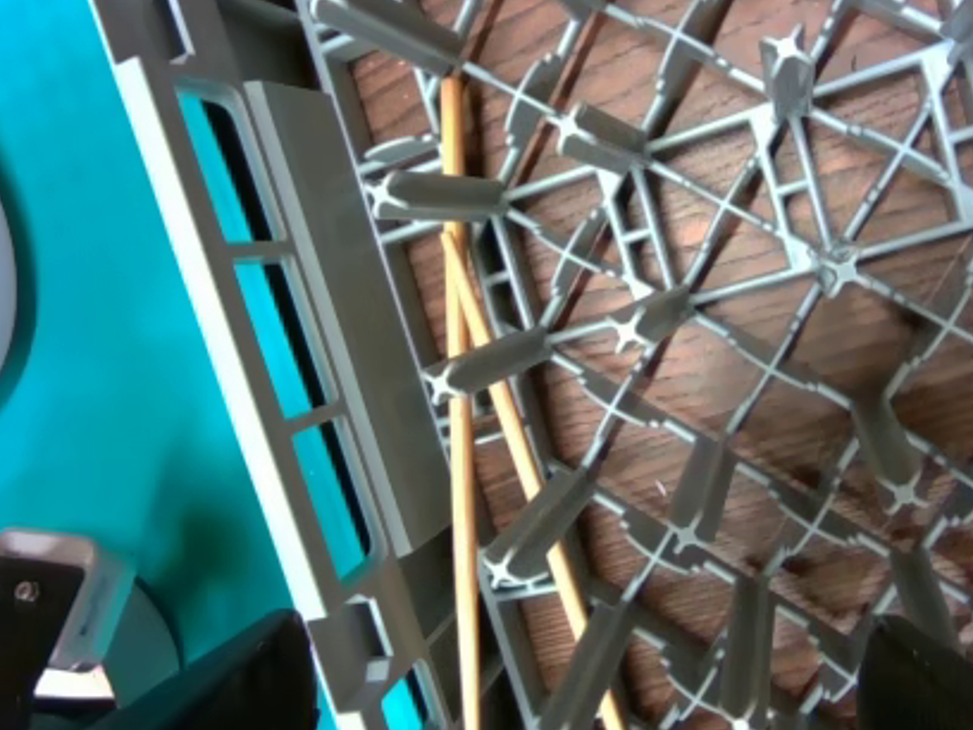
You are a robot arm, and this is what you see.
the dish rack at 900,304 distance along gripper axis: 6.5 in.
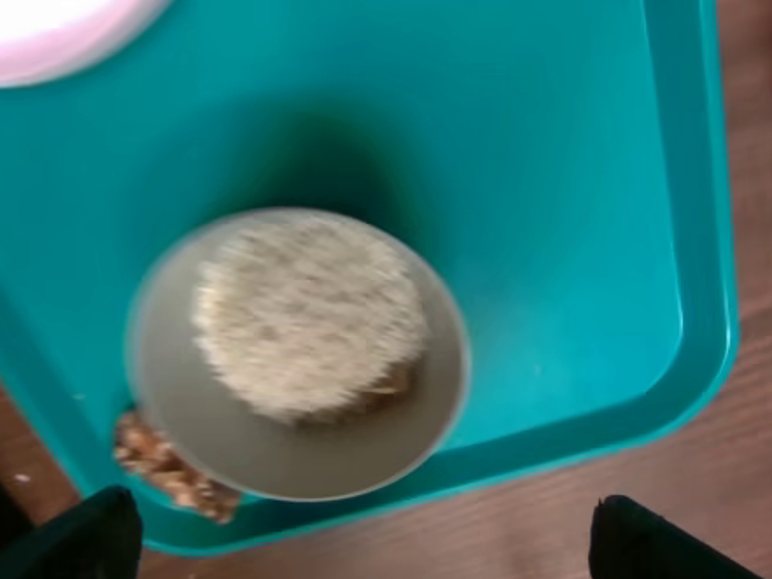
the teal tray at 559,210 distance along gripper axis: 6.0 in.
